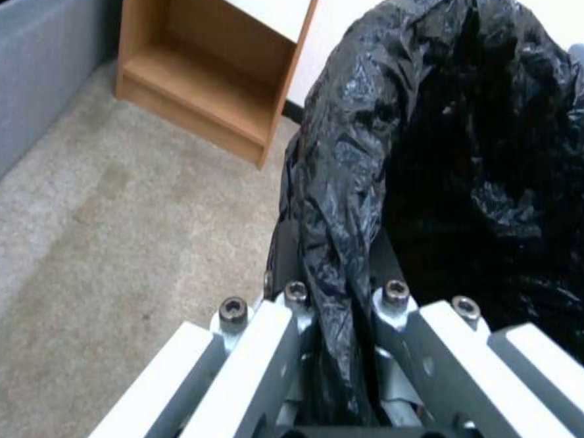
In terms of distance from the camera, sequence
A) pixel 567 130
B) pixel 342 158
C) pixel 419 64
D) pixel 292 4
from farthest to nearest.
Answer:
1. pixel 292 4
2. pixel 567 130
3. pixel 419 64
4. pixel 342 158

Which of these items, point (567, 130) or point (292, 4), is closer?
point (567, 130)

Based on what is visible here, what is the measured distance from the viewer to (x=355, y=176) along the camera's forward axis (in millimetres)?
108

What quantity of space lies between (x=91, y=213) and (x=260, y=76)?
2.124 feet

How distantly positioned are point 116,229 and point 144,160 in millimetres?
171

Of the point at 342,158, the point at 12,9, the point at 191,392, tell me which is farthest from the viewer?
the point at 12,9

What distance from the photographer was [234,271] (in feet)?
2.10

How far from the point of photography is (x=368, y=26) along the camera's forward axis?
0.13 metres

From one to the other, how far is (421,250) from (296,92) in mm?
960

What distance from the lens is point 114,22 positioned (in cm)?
84.2

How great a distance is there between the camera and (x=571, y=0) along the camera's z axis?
984 mm

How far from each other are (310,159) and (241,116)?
792 mm

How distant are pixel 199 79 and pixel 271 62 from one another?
25.8cm

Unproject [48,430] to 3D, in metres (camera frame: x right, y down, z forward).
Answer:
(-0.285, 0.186, 0.380)

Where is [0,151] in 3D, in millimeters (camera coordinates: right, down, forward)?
(-464, -80, 515)

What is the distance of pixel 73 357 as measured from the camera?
433mm

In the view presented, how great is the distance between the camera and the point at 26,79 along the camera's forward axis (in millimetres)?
536

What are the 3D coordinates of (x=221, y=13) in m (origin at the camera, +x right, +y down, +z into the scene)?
(-0.213, -0.471, 0.979)

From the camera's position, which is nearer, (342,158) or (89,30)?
(342,158)

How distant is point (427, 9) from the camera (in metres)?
0.14

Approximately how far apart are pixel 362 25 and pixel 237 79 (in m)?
0.92

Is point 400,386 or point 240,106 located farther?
point 240,106

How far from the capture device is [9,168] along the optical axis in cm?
54.7
